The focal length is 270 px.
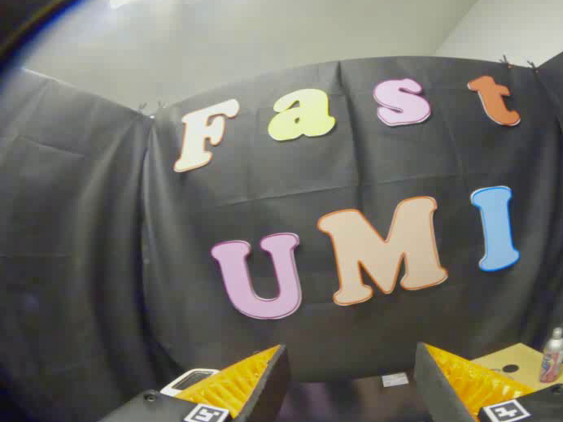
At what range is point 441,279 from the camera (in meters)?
0.67

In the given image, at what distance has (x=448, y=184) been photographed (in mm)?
715

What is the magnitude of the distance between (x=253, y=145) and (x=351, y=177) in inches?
13.78

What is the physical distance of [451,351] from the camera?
61.4 cm

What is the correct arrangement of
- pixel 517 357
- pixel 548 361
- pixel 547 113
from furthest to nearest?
1. pixel 547 113
2. pixel 517 357
3. pixel 548 361

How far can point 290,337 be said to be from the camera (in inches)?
29.07

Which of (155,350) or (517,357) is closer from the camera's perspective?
(517,357)

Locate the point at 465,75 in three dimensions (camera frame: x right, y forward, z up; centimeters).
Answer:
(67.0, 75.7, 68.1)

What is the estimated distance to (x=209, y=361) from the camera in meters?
0.78

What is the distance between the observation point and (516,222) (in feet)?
2.09

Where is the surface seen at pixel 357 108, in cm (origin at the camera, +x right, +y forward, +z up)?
(23.1, 82.2, 40.7)

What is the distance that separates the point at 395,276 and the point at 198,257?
629 millimetres

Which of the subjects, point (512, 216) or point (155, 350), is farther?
point (155, 350)

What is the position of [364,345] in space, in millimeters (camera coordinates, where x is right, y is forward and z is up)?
(230, 686, -469)

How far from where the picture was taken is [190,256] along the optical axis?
85.5 cm

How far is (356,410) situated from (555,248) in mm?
926

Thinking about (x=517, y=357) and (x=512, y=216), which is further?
(x=512, y=216)

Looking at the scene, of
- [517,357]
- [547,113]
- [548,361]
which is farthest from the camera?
[547,113]

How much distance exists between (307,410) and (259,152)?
826 mm

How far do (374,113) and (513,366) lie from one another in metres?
1.05

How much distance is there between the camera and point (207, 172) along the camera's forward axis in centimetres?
89.7

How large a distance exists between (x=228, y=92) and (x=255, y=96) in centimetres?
13.3

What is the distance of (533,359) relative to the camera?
0.39m
